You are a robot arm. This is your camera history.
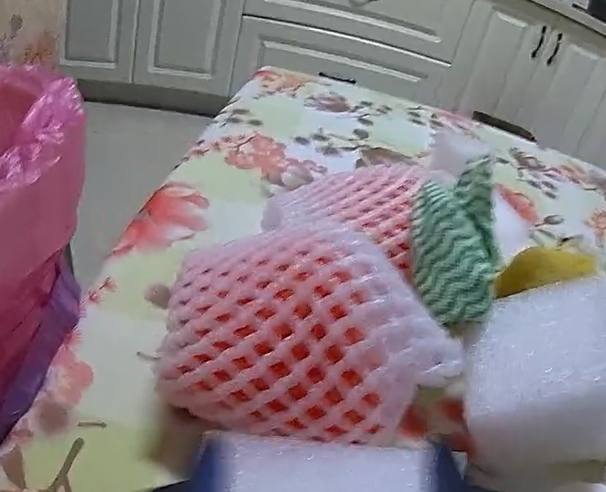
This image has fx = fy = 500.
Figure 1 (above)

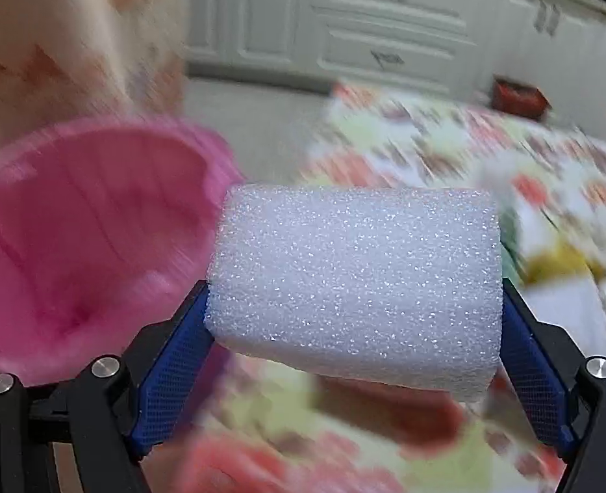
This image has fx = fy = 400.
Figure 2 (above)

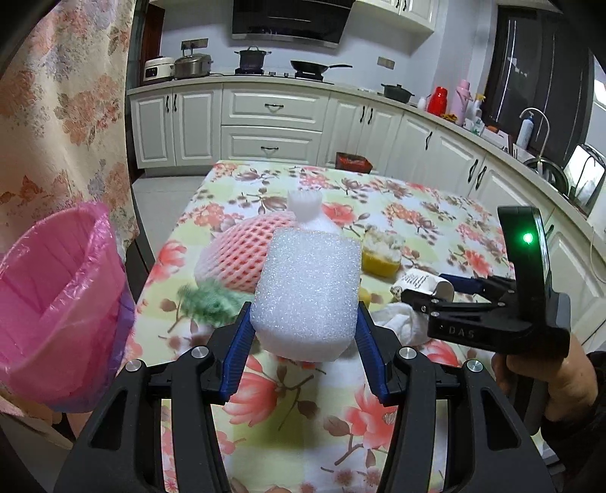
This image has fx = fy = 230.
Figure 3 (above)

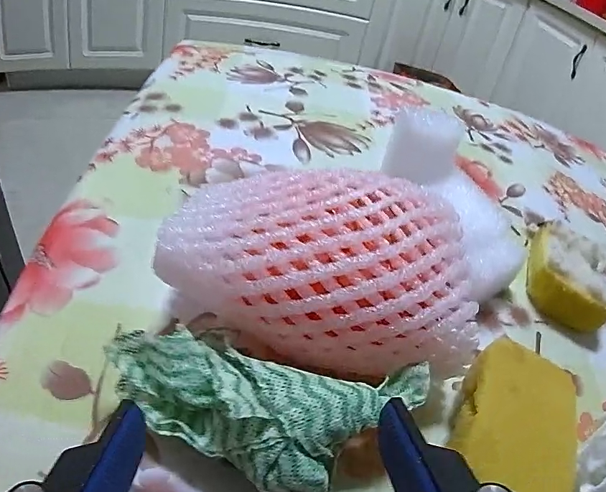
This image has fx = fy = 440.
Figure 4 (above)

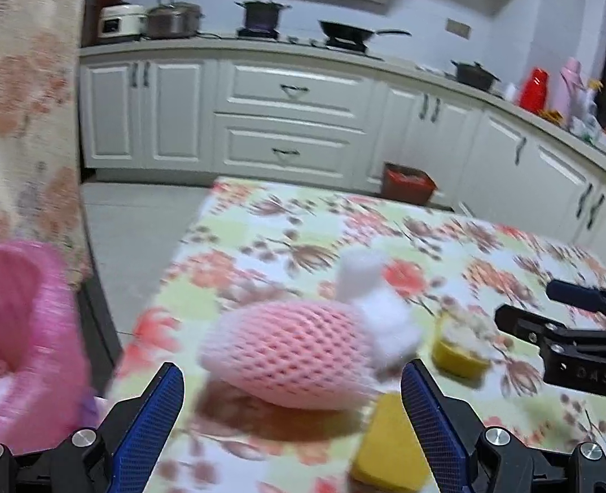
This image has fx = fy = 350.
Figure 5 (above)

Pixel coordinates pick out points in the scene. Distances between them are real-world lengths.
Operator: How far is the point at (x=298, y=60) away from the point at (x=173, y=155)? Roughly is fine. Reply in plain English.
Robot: About 0.78 m, straight-line.
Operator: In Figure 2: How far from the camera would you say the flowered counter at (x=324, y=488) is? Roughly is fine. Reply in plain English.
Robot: Its depth is about 0.20 m.
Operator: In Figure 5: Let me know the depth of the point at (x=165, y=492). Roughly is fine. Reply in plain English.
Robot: The point at (x=165, y=492) sits about 0.16 m away.
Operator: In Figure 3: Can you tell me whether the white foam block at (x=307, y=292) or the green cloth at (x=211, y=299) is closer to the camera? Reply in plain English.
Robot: The nearer one is the white foam block.
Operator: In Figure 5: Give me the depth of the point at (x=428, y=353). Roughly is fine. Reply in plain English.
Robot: It's roughly 0.29 m from the lens.
